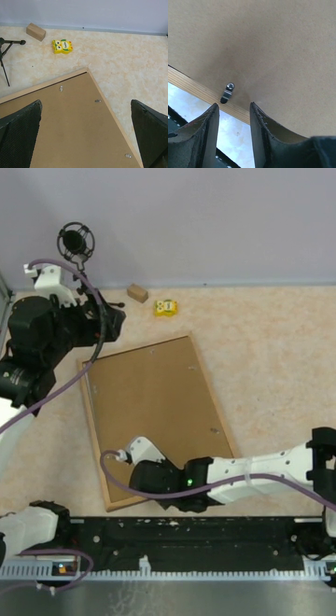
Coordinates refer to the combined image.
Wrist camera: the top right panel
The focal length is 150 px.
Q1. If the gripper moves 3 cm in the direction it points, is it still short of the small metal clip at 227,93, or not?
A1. Nope.

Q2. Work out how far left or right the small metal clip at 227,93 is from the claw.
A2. Left 0.8 cm.

